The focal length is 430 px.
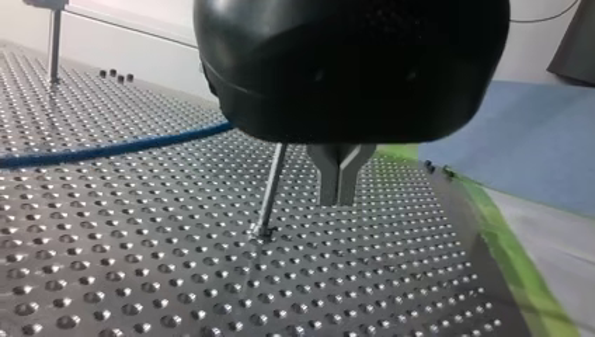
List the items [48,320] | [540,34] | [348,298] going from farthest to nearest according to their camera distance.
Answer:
1. [540,34]
2. [348,298]
3. [48,320]

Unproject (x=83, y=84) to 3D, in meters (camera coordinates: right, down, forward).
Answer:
(-0.297, -0.131, 0.580)

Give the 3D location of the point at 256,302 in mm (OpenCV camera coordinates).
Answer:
(-26, 68, 240)

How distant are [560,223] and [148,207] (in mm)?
533

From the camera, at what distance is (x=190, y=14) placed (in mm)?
1359

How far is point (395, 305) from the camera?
0.904 feet

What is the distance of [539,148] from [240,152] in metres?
0.698

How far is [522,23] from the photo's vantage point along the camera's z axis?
1.175m

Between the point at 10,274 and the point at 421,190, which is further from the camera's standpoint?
the point at 421,190

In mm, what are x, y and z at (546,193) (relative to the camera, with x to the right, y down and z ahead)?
(460, 21, 807)

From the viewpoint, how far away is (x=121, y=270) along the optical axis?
0.236 m

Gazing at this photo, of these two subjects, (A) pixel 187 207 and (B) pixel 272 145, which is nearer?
(A) pixel 187 207

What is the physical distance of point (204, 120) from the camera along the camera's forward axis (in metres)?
0.577

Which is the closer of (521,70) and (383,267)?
(383,267)

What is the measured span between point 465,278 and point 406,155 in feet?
1.257

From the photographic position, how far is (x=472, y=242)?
16.38 inches

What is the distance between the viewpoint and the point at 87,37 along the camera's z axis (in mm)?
1164

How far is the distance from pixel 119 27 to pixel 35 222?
104.3cm

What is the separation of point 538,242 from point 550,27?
0.951 m

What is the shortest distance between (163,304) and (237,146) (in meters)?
0.306

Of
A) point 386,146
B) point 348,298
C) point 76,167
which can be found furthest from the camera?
point 386,146

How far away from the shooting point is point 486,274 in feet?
1.165

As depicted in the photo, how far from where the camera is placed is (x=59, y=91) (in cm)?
52.5
